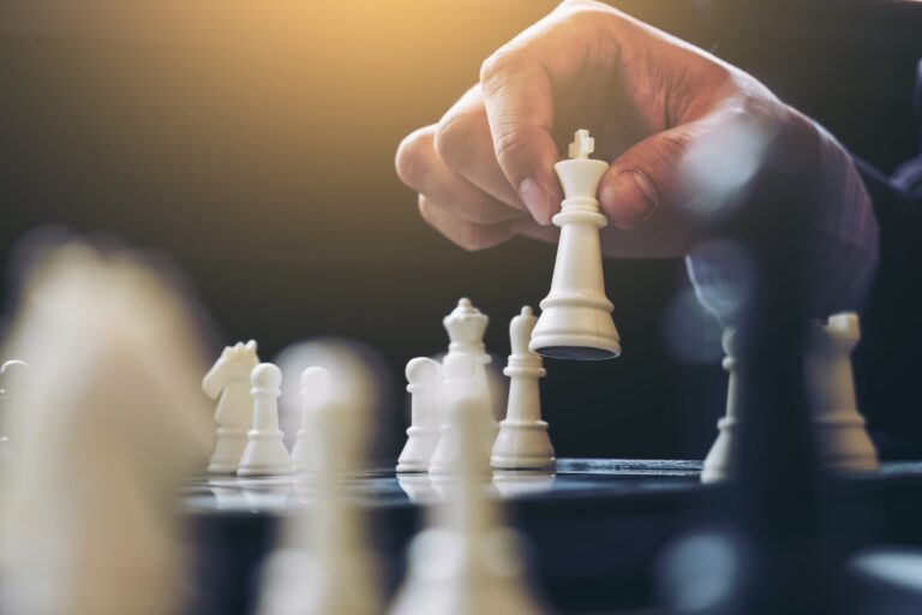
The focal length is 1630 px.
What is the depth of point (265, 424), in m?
0.575
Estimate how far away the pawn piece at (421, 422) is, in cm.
57.1
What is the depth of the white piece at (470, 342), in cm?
67.5
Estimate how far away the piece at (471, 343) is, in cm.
67.5
